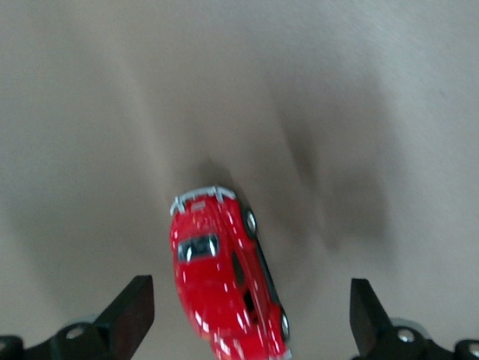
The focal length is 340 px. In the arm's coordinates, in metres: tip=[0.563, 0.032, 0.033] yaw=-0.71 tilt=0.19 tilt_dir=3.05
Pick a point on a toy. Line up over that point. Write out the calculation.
Toy: at (226, 288)
Where the gripper would land: (268, 250)
Gap right in the picture ≈ -0.016 m
Gap up in the picture ≈ -0.006 m
Picture right, in the arm's axes = (cos(yaw), sin(yaw)) = (cos(-0.71), sin(-0.71)) = (0.758, -0.652)
Picture up, in the arm's axes = (-sin(yaw), cos(yaw)) = (0.652, 0.758)
Move = gap right · picture right + gap up · picture up = -0.016 · (0.758, -0.652) + (-0.006) · (0.652, 0.758) = (-0.016, 0.006) m
Target = tip + move = (0.563, 0.032) + (-0.016, 0.006) = (0.547, 0.038) m
Distance to move = √((-0.016)² + 0.006²) = 0.017 m
Already lined up (within 0.02 m)? 0.017 < 0.02, so yes
